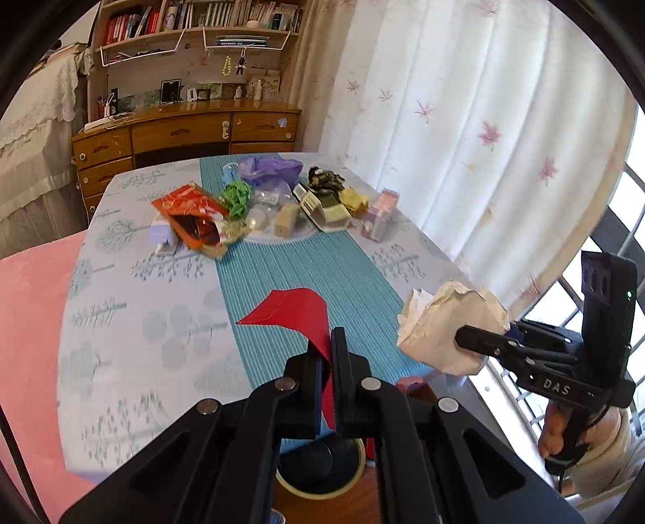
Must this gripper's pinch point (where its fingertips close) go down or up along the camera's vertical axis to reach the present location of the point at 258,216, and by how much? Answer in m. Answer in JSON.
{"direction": "up", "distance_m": 0.123}

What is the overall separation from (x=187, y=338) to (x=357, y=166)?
77.1cm

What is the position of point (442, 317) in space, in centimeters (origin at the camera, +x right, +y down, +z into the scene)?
(9.5, 3.6, 17.7)

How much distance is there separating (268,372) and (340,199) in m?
0.341

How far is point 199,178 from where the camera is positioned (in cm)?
48.2

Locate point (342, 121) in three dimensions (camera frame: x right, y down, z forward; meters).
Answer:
(0.078, -0.568, 0.813)

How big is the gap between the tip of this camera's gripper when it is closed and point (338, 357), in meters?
0.034

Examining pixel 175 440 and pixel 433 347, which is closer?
pixel 175 440

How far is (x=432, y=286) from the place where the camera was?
0.379 m

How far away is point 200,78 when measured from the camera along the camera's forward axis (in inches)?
40.22

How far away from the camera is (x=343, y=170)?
25.80 inches

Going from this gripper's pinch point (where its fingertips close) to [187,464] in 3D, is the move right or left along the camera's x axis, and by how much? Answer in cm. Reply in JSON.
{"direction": "left", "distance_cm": 3.4}

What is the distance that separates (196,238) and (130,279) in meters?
0.115

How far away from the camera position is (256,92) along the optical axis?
1.147m

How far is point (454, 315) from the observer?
0.571ft

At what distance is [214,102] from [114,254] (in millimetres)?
1189

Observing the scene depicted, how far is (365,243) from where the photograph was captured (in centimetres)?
42.2

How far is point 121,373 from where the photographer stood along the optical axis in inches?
7.09

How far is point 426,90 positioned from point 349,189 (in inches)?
15.36

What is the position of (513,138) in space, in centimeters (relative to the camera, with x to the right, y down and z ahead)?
(39.2, -27.4, 33.4)

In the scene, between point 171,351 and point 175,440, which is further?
point 171,351

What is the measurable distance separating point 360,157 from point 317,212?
50.6 centimetres

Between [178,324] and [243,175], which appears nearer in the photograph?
[178,324]

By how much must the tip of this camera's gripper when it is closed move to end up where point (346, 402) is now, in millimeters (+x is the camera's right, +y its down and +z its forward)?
(9, 9, -56)

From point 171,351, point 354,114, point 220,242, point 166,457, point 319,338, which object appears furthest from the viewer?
point 354,114

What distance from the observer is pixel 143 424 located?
0.154 m

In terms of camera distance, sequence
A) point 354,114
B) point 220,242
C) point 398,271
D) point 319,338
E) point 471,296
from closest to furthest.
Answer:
1. point 319,338
2. point 471,296
3. point 220,242
4. point 398,271
5. point 354,114
